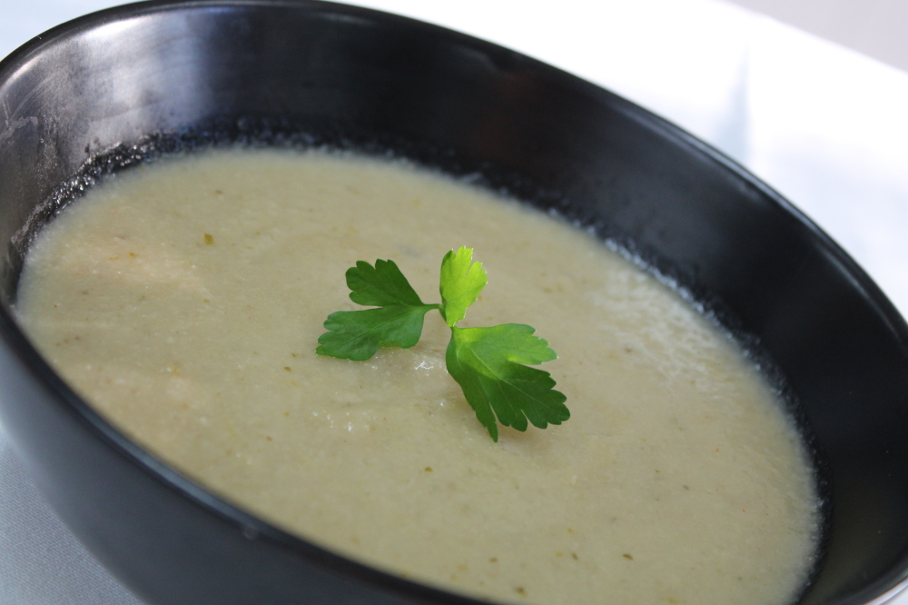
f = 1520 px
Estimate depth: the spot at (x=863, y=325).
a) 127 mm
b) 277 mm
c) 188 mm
b) 277 mm
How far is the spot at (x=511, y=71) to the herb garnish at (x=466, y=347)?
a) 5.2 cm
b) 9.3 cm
b) 9.3 cm
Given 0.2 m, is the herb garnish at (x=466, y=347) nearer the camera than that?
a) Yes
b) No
b) No
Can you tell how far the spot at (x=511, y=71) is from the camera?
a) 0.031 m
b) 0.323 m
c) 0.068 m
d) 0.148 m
b) 0.323 m
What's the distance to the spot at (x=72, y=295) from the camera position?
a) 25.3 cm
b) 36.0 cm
a) 25.3 cm
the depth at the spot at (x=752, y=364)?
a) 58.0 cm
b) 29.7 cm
b) 29.7 cm
